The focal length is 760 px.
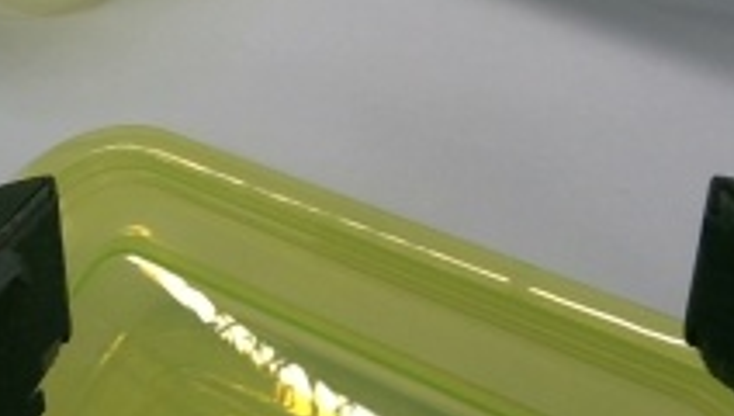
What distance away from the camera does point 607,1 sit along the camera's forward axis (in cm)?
24.6

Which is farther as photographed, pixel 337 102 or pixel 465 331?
pixel 337 102

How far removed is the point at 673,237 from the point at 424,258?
0.208 feet

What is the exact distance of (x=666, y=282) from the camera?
190mm

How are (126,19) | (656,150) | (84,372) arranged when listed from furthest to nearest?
(126,19)
(656,150)
(84,372)

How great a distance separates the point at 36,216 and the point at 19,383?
1.8 centimetres

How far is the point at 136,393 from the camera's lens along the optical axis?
0.587 feet

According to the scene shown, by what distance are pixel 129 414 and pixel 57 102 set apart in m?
0.112

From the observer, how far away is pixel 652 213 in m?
0.201

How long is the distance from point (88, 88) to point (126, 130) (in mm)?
35

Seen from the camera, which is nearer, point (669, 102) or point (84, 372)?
point (84, 372)

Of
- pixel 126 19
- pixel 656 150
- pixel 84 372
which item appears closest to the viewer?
pixel 84 372

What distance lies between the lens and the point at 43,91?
9.46 inches

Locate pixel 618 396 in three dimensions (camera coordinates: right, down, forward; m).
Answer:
(0.055, 0.042, 0.174)

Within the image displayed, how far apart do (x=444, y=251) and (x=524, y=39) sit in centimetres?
8.4

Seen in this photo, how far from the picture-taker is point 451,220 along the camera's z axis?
203mm

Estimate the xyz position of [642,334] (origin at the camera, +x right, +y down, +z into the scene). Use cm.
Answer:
(6.2, 2.8, 17.7)

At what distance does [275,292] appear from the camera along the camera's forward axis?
0.629 feet

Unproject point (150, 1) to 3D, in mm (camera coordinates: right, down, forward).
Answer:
(-78, -74, 261)

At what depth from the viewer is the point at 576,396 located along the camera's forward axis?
17.5cm

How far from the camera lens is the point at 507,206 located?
8.05 inches

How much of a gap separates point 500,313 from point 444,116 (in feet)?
0.215

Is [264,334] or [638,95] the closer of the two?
[264,334]
